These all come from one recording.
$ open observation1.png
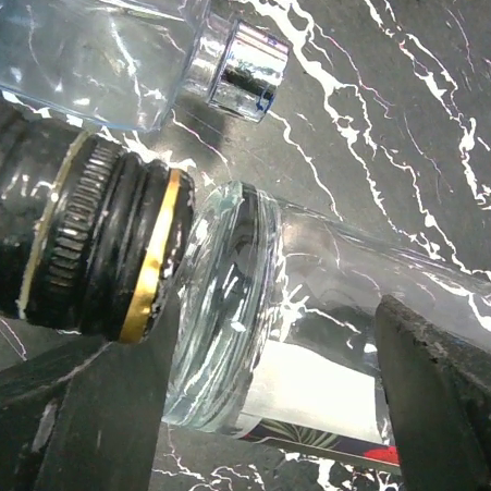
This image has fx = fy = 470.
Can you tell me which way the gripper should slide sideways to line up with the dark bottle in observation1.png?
Left.
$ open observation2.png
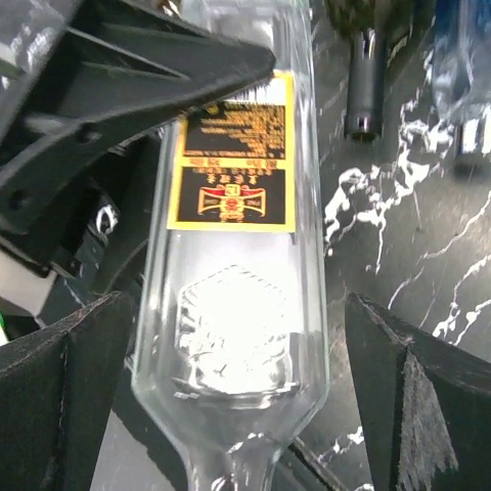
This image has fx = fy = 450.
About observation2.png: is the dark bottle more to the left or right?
Right.
